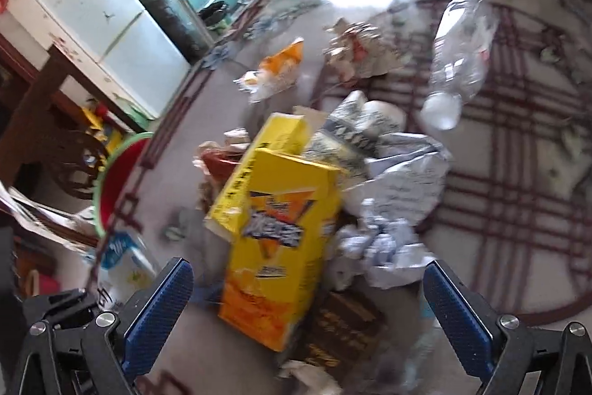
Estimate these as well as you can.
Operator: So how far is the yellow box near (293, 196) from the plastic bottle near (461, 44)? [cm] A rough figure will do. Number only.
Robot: 22
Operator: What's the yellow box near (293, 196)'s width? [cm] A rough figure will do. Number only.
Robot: 6
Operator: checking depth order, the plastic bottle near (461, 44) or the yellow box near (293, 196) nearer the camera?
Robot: yellow box
